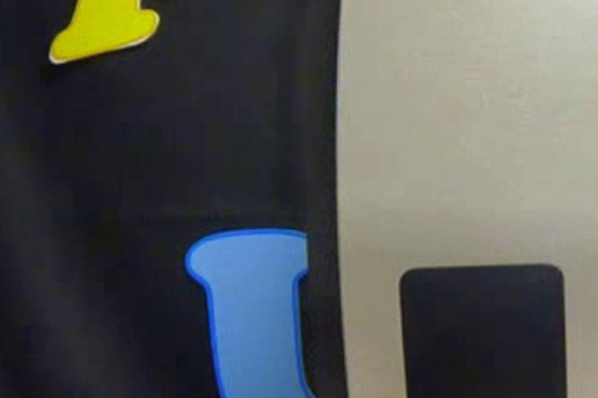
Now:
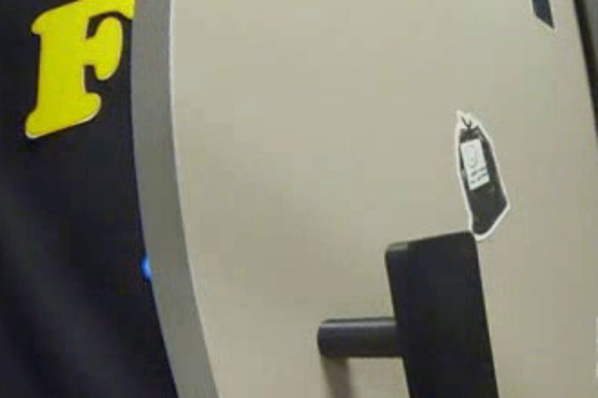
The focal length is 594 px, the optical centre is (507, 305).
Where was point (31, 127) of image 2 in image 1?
[58, 49]
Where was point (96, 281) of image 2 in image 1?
[114, 261]
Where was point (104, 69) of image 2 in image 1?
out of view
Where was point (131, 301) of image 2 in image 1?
[160, 292]
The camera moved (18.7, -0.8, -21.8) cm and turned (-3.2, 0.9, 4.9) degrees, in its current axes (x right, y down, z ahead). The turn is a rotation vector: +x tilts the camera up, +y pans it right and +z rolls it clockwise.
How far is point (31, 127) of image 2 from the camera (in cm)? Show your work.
Same point in image 1: (58, 49)
Lens distortion: too large to triangulate
Depth by eye: about 77.4 cm
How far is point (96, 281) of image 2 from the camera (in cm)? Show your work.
Same point in image 1: (114, 261)
Lens distortion: too large to triangulate
Depth by eye: about 78.8 cm
